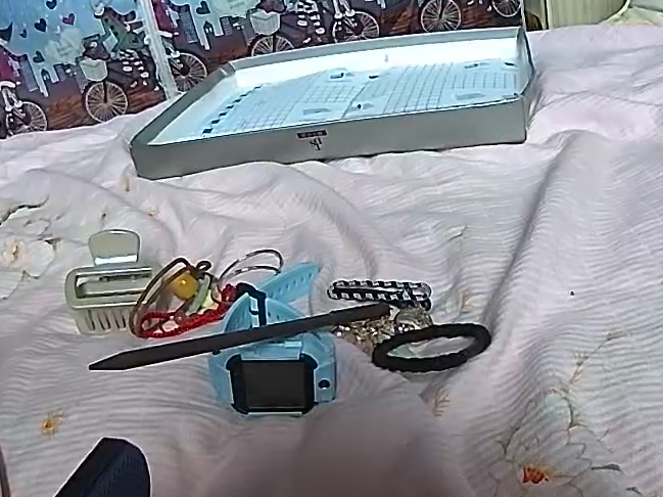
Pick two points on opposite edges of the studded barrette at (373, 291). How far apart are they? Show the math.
Physical size ≈ 5.6 cm
Opposite edges: (329, 288), (430, 297)
Size in the image = √((430 - 329)² + (297 - 288)²) = 101 px
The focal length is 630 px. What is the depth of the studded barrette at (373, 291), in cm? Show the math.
Depth = focal length · physical size / size in the image = 630 · 5.6 / 101 = 34.9 cm
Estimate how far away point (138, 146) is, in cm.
51.0
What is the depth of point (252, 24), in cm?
114.9
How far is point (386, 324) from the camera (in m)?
0.31
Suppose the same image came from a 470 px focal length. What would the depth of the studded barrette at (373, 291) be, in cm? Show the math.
Depth = focal length · physical size / size in the image = 470 · 5.6 / 101 = 26.1 cm
